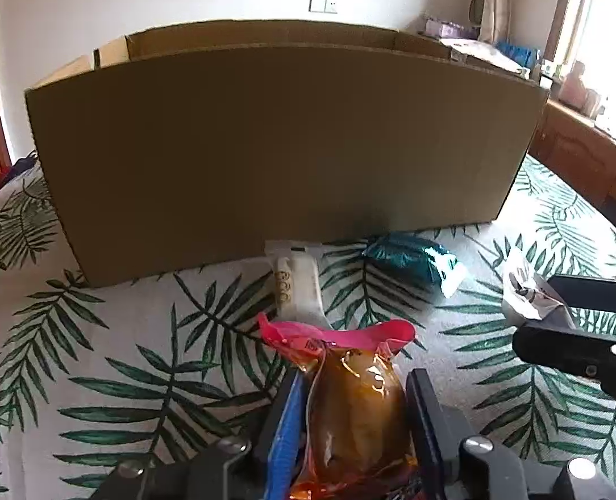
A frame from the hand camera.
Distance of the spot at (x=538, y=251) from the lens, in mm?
235 millimeters.

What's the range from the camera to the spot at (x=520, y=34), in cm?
143 centimeters.

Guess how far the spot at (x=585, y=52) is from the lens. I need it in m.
1.19 meters.

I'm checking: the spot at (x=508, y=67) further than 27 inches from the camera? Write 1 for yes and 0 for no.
1

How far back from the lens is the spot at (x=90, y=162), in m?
0.13 meters.

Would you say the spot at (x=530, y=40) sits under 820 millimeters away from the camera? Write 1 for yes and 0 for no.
0

